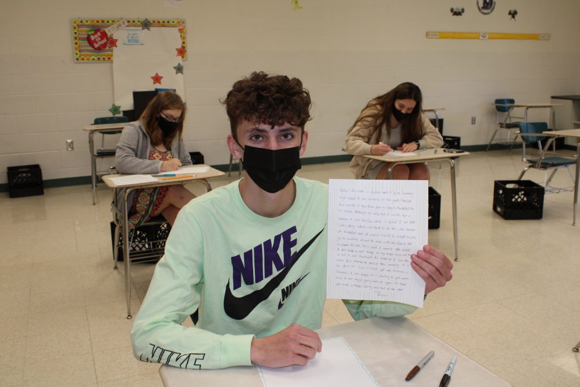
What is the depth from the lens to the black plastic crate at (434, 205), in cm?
435.5
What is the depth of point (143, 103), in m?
5.99
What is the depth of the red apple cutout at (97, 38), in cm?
600.8
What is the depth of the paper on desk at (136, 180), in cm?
292.0
